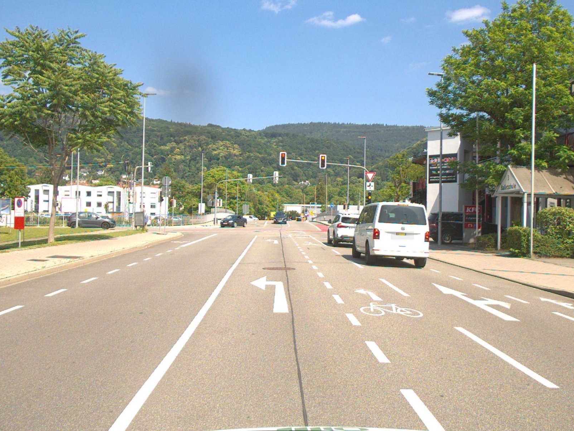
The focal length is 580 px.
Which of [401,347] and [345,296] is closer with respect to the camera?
[401,347]

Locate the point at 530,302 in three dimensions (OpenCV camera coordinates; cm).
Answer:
(458, 156, 1087)

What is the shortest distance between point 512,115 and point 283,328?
20125 mm

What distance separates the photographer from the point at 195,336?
7.27 m

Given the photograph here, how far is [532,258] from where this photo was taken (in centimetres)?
2093

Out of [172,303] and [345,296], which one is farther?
[345,296]

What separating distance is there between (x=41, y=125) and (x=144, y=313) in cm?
1733

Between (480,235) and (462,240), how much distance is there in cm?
544

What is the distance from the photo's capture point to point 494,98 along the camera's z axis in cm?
2512

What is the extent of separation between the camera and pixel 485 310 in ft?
31.7

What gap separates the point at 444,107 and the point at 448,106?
906mm

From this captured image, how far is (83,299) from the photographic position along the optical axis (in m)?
10.2

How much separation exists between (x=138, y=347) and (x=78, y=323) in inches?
77.0

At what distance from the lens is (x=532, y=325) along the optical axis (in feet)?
27.9

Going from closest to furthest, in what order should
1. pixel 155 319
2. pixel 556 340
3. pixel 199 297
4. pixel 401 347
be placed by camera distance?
pixel 401 347 → pixel 556 340 → pixel 155 319 → pixel 199 297

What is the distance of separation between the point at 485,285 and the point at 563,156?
43.0 ft

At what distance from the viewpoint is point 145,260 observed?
59.1 ft

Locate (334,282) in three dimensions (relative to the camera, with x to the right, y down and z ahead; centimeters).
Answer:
(106, 141, 1277)

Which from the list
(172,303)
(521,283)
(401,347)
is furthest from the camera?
(521,283)

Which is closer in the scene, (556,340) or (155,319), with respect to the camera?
(556,340)

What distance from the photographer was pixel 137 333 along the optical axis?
24.0 feet

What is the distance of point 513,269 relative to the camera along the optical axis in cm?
1753

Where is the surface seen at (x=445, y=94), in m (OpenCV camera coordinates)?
(7.18, -5.21, 26.10)
